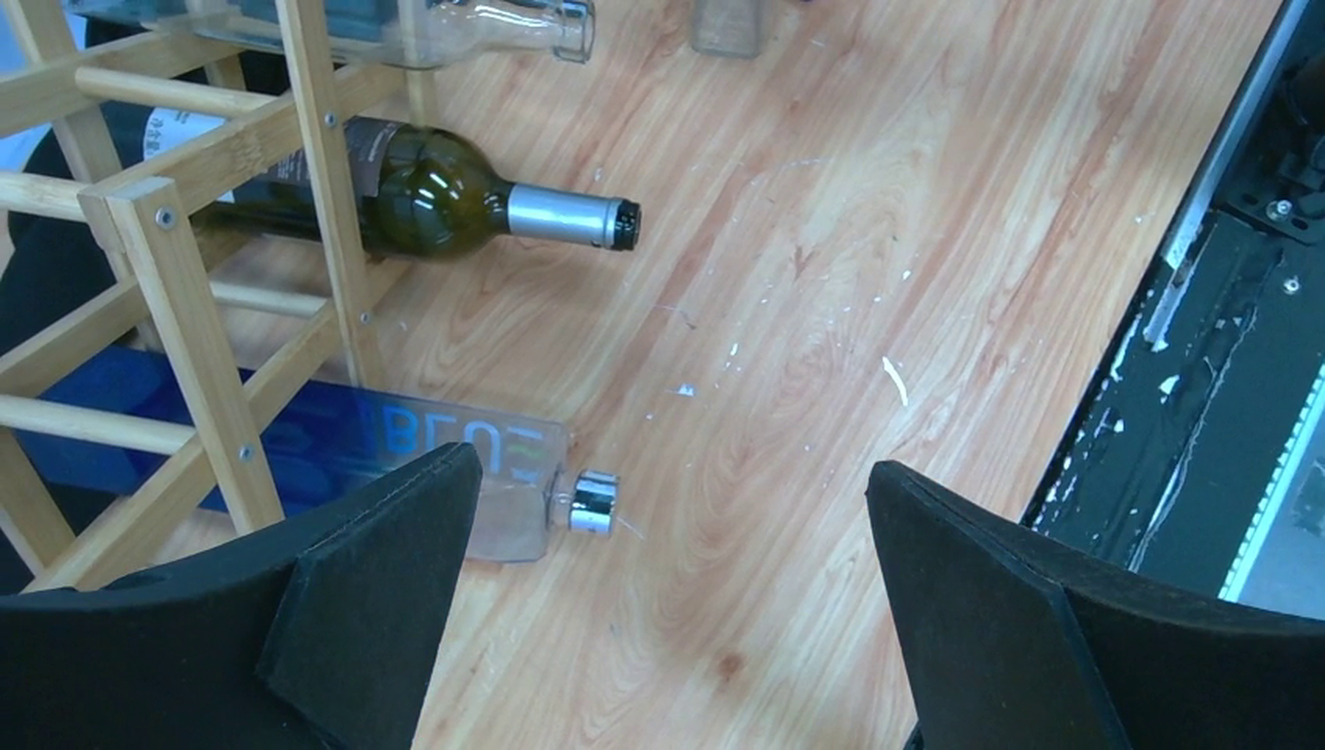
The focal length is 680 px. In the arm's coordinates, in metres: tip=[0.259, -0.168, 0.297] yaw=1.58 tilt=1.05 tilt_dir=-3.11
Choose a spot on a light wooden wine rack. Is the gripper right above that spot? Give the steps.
Light wooden wine rack: at (135, 203)
Where the gripper would land: (692, 491)
Gap right in the picture ≈ -0.169 m
Gap up in the picture ≈ 0.078 m
Picture right, in the arm's axes = (cos(yaw), sin(yaw)) = (cos(1.58), sin(1.58)) = (-0.009, 1.000)
Picture up, in the arm's axes = (-sin(yaw), cos(yaw)) = (-1.000, -0.009)
Move = gap right × picture right + gap up × picture up = -0.169 × (-0.009, 1.000) + 0.078 × (-1.000, -0.009) = (-0.076, -0.170) m
New position = tip + move = (0.259, -0.168) + (-0.076, -0.170) = (0.183, -0.338) m
Distance to move = √((-0.076)² + (-0.170)²) = 0.186 m
Lined up (within 0.02 m)? 0.186 ≥ 0.02, so no
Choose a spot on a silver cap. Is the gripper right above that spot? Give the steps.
Silver cap: at (596, 485)
Where the gripper would land: (692, 491)
Gap right in the picture ≈ -0.049 m
Gap up in the picture ≈ 0.000 m
Picture right, in the arm's axes = (cos(yaw), sin(yaw)) = (cos(1.58), sin(1.58)) = (-0.009, 1.000)
Picture up, in the arm's axes = (-sin(yaw), cos(yaw)) = (-1.000, -0.009)
Move = gap right × picture right + gap up × picture up = -0.049 × (-0.009, 1.000) + 0.000 × (-1.000, -0.009) = (0.000, -0.049) m
New position = tip + move = (0.259, -0.168) + (0.000, -0.049) = (0.259, -0.217) m
Distance to move = √(0.000² + (-0.049)²) = 0.049 m
Lined up (within 0.02 m)? 0.049 ≥ 0.02, so no
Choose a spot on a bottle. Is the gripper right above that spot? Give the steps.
Bottle: at (421, 35)
Where the gripper would land: (692, 491)
Gap right in the picture ≈ -0.135 m
Gap up in the picture ≈ 0.214 m
Picture right, in the arm's axes = (cos(yaw), sin(yaw)) = (cos(1.58), sin(1.58)) = (-0.009, 1.000)
Picture up, in the arm's axes = (-sin(yaw), cos(yaw)) = (-1.000, -0.009)
Move = gap right × picture right + gap up × picture up = -0.135 × (-0.009, 1.000) + 0.214 × (-1.000, -0.009) = (-0.213, -0.137) m
New position = tip + move = (0.259, -0.168) + (-0.213, -0.137) = (0.046, -0.305) m
Distance to move = √((-0.213)² + (-0.137)²) = 0.253 m
Lined up (within 0.02 m)? 0.253 ≥ 0.02, so no
